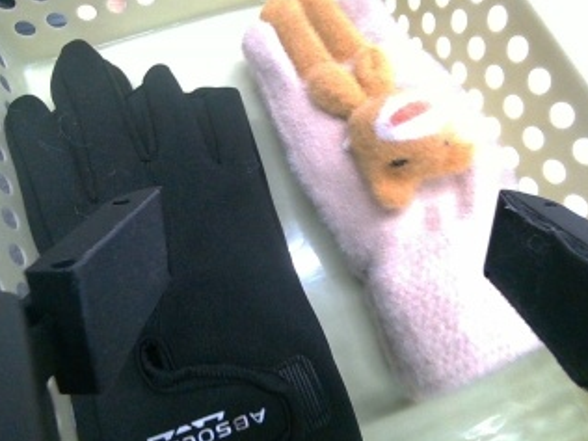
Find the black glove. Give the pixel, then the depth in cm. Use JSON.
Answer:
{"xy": [188, 278], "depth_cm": 15.2}

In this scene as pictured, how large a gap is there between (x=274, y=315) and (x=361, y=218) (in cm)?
6.1

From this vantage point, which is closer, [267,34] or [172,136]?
[172,136]

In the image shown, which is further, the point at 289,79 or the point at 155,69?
the point at 289,79

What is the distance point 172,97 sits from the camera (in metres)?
0.179

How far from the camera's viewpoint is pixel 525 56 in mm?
152

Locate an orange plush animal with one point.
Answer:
(374, 110)

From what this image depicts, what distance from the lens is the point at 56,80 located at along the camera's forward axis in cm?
19.1

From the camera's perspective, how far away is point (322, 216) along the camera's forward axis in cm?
19.0

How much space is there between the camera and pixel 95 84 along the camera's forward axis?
0.186 metres

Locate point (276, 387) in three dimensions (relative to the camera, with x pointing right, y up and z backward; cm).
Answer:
(-0.6, -6.0, -14.4)

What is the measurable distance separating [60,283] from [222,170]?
0.355 ft

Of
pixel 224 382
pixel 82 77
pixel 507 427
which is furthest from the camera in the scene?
pixel 82 77

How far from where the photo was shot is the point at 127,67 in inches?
8.43

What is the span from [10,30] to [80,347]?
0.199 metres

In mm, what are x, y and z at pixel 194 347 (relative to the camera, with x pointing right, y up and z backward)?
(-35, -45, -144)

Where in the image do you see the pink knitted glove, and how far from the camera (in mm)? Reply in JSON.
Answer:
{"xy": [430, 306], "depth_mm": 167}

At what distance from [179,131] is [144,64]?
6.7cm

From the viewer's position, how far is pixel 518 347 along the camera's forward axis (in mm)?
163

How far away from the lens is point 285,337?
149 mm
